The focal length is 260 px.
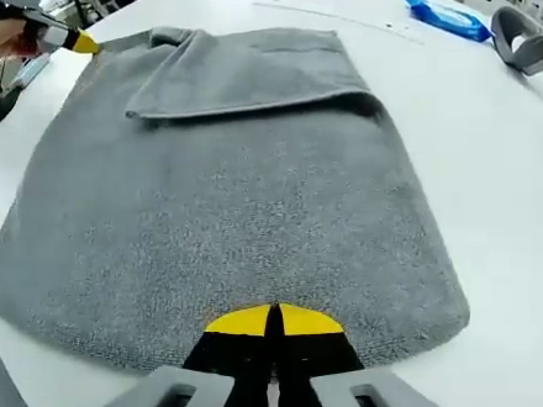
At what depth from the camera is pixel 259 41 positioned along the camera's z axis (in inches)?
10.01

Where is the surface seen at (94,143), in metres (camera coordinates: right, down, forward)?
(-0.153, -0.050, 0.184)

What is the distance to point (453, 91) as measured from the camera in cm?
21.3

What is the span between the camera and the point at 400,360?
0.341 feet

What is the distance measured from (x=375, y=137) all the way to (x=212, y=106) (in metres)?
0.122

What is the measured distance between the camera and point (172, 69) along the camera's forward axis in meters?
0.203

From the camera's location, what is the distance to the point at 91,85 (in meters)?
0.224

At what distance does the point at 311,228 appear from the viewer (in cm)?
13.8

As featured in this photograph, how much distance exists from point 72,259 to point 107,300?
1.71 inches

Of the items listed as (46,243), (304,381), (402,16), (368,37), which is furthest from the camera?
(402,16)

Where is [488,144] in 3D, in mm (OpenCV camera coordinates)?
(200, -50, 174)

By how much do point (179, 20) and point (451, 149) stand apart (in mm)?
432

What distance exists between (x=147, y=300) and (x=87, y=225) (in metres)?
0.073

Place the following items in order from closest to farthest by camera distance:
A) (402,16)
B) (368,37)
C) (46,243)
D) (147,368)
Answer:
1. (147,368)
2. (46,243)
3. (368,37)
4. (402,16)

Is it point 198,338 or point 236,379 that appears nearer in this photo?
point 236,379

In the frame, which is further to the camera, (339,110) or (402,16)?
(402,16)

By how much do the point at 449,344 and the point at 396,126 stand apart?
0.532ft

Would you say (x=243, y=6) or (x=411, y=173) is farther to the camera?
(x=243, y=6)

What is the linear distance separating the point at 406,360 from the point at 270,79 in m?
0.220

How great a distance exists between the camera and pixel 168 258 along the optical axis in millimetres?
132

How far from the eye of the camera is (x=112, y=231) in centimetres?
14.1

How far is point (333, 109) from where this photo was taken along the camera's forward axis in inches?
7.23

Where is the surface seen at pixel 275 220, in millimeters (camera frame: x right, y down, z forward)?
(2, 9, 142)
